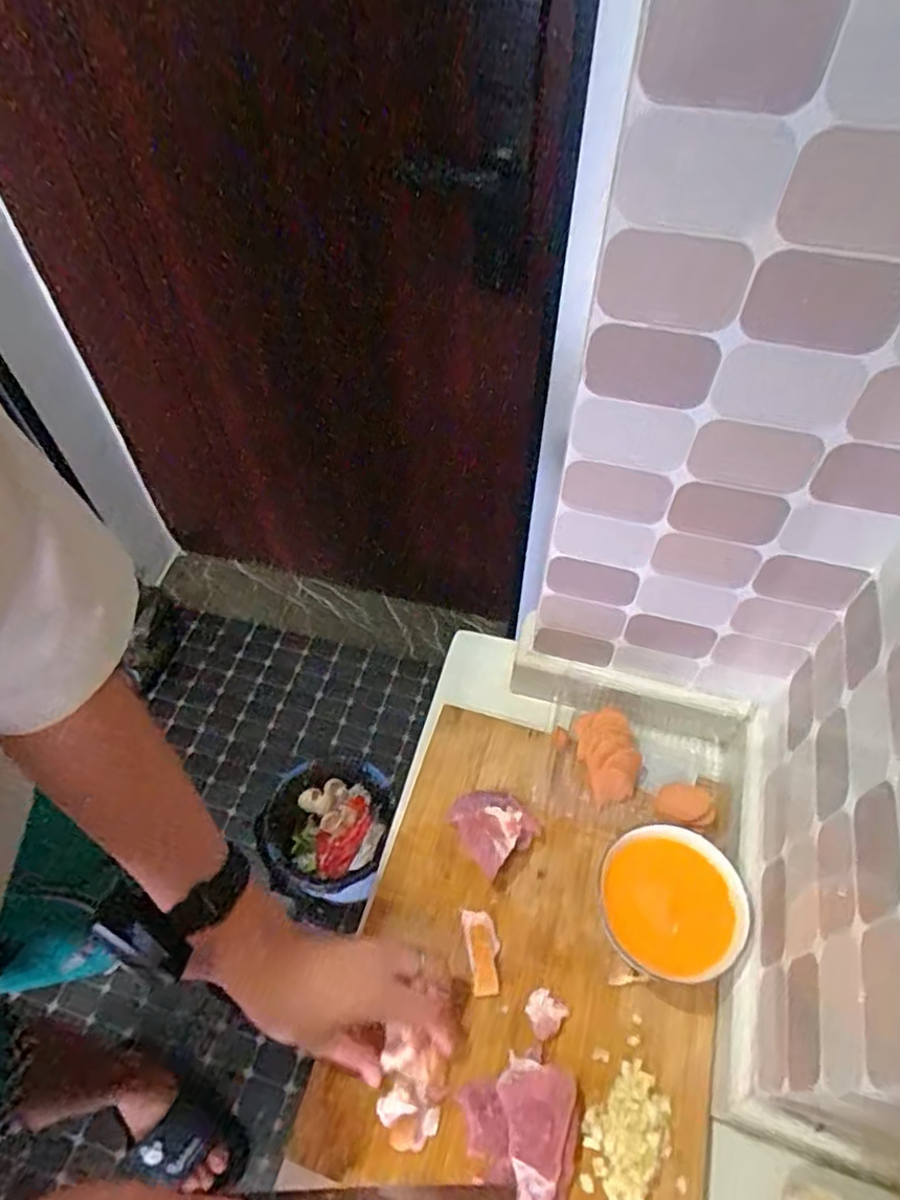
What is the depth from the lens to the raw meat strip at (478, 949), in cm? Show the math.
Edge pixels: (476, 911), (490, 996)
True span across the line of sight ≈ 6.8 cm
Apparent span = √((490 − 476)² + (996 − 911)²) = 86 px
Focal length ≈ 670 px
Depth = focal length × true span / apparent span = 670 × 6.8 / 86 = 53.0 cm
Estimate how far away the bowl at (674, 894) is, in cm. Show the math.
Edge pixels: (674, 826), (675, 984)
True span across the line of sight ≈ 12.5 cm
Apparent span = √((675 − 674)² + (984 − 826)²) = 158 px
Depth = focal length × true span / apparent span = 670 × 12.5 / 158 = 53.0 cm
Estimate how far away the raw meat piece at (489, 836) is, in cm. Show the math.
Edge pixels: (465, 794), (522, 851)
True span across the line of sight ≈ 6.9 cm
Apparent span = √((522 − 465)² + (851 − 794)²) = 81 px
Depth = focal length × true span / apparent span = 670 × 6.9 / 81 = 57.1 cm
